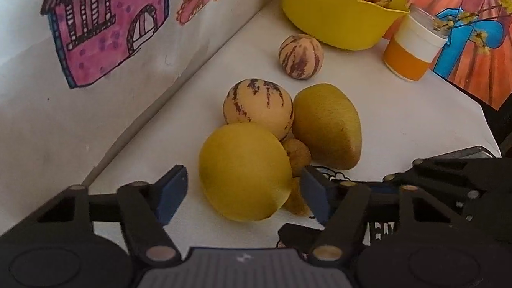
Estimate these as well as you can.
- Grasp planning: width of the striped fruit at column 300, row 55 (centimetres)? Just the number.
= 5
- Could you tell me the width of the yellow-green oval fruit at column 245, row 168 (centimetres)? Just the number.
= 5
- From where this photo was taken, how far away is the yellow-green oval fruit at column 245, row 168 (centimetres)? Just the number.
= 14
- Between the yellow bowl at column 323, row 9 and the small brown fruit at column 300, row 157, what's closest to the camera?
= small brown fruit
